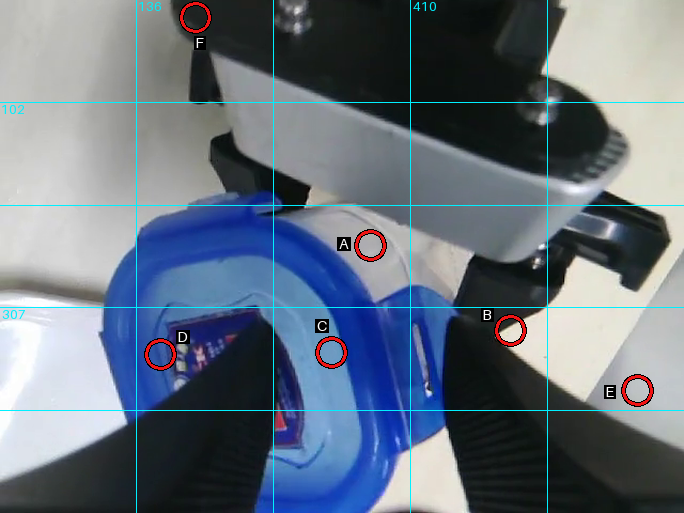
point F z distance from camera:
9.9 centimeters
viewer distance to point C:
11.4 centimeters
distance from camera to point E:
46.6 centimeters
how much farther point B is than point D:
27.5 centimeters
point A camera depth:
12.7 centimeters
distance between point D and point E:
46.3 centimeters
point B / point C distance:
32.8 centimeters
